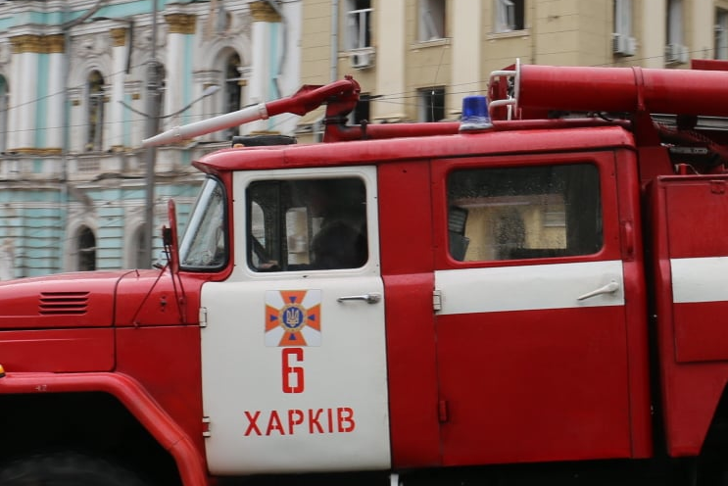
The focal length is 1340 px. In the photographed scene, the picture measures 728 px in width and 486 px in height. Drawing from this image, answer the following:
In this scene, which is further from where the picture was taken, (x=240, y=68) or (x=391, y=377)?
(x=240, y=68)

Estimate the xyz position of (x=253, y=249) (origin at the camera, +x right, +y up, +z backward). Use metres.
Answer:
(-0.51, -0.03, -6.54)

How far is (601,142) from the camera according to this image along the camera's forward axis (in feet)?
20.7

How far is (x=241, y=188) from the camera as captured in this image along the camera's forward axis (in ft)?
21.5

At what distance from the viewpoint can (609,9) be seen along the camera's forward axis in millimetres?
31768

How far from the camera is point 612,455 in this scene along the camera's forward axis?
621 cm

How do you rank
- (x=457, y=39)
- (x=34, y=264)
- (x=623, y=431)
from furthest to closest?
(x=34, y=264) → (x=457, y=39) → (x=623, y=431)

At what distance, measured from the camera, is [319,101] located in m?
7.04

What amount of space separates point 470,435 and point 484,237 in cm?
93

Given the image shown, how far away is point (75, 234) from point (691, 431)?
38136mm

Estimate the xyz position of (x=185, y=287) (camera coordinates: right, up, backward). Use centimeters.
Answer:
(-82, -21, -653)

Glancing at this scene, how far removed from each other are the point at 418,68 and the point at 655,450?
28.3 m

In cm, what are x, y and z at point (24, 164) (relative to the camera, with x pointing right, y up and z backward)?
(-1049, 251, -4411)

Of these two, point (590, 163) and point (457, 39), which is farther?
point (457, 39)

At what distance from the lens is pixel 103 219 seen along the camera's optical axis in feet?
137

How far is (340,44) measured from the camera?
117ft

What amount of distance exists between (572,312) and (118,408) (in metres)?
2.26

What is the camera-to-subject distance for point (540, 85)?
6484mm

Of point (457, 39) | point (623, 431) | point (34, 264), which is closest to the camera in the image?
point (623, 431)

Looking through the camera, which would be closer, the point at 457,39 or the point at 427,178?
the point at 427,178

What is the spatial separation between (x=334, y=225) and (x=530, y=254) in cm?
95

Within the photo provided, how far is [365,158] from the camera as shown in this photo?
255 inches

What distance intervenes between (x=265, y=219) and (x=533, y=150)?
4.34 ft
